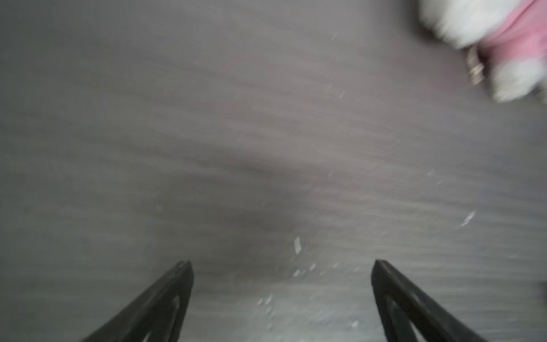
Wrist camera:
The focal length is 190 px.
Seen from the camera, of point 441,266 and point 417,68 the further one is point 417,68.
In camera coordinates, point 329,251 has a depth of 15 centimeters.
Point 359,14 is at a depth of 24 centimeters.
